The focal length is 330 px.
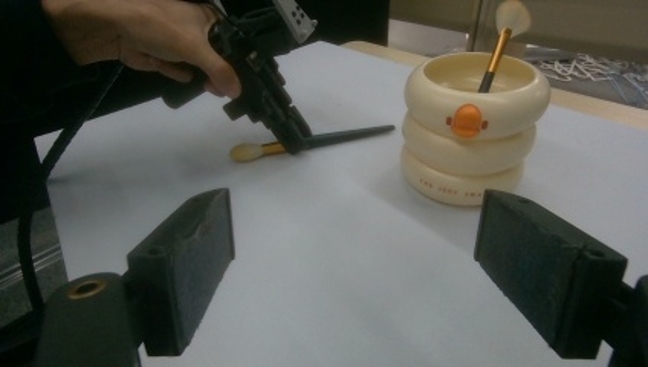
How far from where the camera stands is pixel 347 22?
4.142 ft

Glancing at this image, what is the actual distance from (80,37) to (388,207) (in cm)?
29.4

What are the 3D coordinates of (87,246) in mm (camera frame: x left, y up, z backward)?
(201, -54, -281)

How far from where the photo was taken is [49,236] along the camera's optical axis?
1.225 m

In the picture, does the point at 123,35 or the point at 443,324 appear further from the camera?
the point at 123,35

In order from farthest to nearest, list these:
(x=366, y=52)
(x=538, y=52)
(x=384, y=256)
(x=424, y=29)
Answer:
(x=424, y=29)
(x=538, y=52)
(x=366, y=52)
(x=384, y=256)

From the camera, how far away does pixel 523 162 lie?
0.265 meters

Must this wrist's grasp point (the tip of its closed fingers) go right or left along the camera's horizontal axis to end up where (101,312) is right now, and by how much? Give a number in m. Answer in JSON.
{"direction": "left", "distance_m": 0.045}

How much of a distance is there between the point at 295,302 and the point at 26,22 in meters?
0.293

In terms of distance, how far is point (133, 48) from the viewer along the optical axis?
282 mm

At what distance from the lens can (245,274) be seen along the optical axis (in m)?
0.245

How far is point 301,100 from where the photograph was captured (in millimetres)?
460

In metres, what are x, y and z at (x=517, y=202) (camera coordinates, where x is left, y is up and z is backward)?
(-0.052, -0.005, -0.088)

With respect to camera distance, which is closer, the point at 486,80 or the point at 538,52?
the point at 486,80

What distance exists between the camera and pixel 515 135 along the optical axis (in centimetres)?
23.2

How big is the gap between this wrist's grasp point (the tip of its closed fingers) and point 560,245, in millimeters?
60

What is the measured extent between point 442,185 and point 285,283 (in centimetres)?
14.2

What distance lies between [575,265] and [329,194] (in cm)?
24.3

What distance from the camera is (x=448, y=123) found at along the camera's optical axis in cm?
22.8

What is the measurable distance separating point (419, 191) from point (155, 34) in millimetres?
259

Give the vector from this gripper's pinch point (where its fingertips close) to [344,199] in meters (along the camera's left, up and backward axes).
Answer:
(-0.010, -0.008, -0.186)

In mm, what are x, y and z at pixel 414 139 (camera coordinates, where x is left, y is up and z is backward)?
(-73, 35, -265)

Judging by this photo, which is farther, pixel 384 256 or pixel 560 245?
pixel 384 256

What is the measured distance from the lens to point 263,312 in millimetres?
220

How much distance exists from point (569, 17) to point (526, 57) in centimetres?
87.6

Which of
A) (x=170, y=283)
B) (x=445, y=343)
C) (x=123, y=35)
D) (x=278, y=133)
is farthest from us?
(x=278, y=133)

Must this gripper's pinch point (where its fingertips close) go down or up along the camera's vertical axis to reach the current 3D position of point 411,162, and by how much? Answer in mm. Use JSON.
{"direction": "up", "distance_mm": 24}
